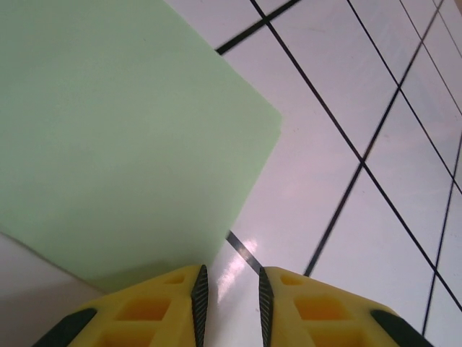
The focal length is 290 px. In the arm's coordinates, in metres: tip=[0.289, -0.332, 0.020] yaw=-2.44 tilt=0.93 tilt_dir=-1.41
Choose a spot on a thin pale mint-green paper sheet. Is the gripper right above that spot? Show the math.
Thin pale mint-green paper sheet: at (137, 142)
Going straight down, the gripper lands at: (213, 277)
Offset right in the picture ≈ -0.032 m
Offset up in the picture ≈ 0.044 m
Picture right, in the arm's axes = (cos(yaw), sin(yaw)) = (cos(-2.44), sin(-2.44)) = (-0.764, -0.645)
Picture up, in the arm's axes = (-sin(yaw), cos(yaw)) = (0.645, -0.764)
Move = offset right × picture right + offset up × picture up = -0.032 × (-0.764, -0.645) + 0.044 × (0.645, -0.764) = (0.053, -0.013) m
Target = tip + move = (0.289, -0.332) + (0.053, -0.013) = (0.342, -0.345) m
Distance to move = √(0.053² + (-0.013)²) = 0.055 m
Lined up (within 0.02 m)? 0.055 ≥ 0.02, so no
